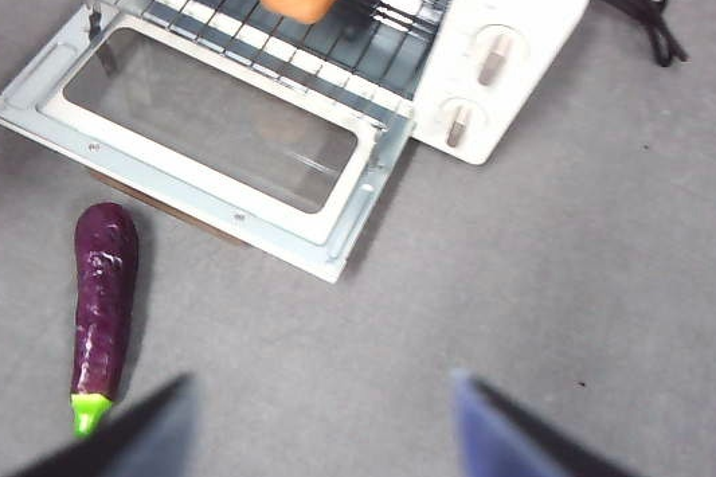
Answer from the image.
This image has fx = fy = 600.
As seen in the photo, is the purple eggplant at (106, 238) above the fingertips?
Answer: yes
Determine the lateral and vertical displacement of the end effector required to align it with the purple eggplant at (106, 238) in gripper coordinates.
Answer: left 0.17 m, then down 0.07 m
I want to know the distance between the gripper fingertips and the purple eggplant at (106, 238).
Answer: around 0.35 m
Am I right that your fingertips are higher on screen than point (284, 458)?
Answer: yes
